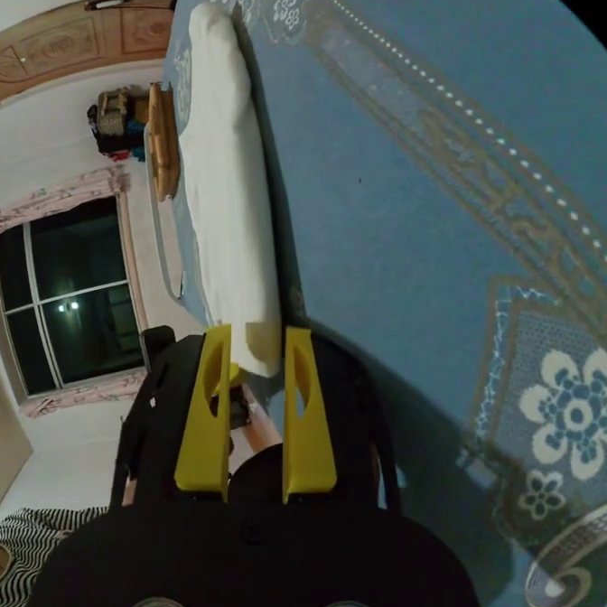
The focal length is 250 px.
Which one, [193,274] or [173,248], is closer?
[193,274]

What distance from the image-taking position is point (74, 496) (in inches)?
79.83

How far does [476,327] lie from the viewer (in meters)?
0.11

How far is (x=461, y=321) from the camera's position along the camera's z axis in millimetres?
116

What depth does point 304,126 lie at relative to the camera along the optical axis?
0.19 meters

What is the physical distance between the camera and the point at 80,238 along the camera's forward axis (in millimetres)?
3320

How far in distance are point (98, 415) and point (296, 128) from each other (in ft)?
17.40

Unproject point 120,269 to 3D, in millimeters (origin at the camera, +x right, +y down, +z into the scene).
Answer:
(-3245, -714, 3778)

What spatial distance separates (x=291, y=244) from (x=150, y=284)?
441.4 cm

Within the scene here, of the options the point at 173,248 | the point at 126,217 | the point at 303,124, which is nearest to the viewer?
the point at 303,124

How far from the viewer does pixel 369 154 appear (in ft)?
0.47

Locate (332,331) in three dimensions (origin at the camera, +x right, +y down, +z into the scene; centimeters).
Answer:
(2.5, 2.4, 21.6)

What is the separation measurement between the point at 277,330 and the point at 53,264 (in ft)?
17.38

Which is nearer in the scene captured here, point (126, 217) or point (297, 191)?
point (297, 191)

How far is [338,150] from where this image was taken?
0.17m

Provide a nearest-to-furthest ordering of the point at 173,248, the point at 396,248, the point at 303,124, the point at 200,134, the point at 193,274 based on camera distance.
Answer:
the point at 396,248 → the point at 303,124 → the point at 200,134 → the point at 193,274 → the point at 173,248

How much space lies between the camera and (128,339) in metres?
3.97

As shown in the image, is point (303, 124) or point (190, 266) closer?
point (303, 124)

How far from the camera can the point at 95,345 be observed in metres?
3.64

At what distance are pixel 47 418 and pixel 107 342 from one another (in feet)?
6.66

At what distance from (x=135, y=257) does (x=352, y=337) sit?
4.62m

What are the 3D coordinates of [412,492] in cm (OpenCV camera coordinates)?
(8.9, 13.5, 14.9)

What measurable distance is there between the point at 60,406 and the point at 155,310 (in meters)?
2.69
